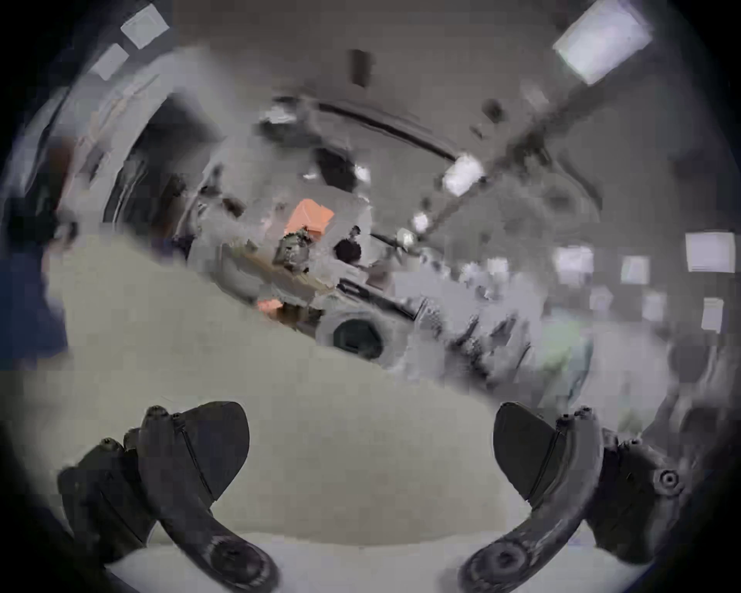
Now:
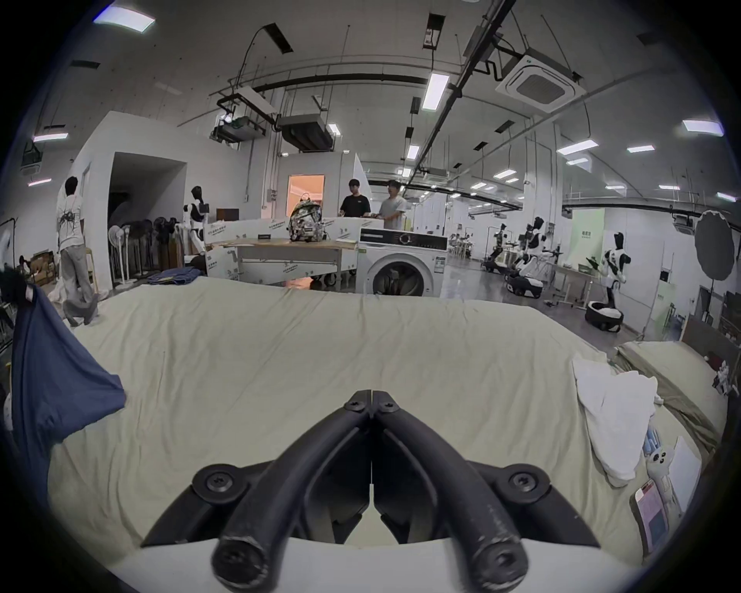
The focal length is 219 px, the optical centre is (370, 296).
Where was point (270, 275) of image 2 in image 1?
[245, 284]
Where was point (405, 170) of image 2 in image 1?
[409, 235]
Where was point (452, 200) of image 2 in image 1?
[442, 277]
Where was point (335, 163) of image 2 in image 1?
[347, 204]
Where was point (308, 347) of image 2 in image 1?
[240, 372]
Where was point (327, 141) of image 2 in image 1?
[350, 182]
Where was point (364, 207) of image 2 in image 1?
[354, 256]
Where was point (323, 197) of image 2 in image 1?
[323, 231]
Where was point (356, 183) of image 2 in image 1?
[357, 231]
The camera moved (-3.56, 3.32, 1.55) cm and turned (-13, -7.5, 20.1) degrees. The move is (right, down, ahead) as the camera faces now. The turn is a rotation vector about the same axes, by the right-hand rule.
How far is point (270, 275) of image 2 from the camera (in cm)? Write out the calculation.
Match in image 1: (245, 284)
Lens distortion: too large to triangulate
Depth ≈ 215.0 cm
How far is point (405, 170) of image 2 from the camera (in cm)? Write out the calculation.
Match in image 1: (409, 235)
Lens distortion: too large to triangulate
Depth ≈ 695.2 cm
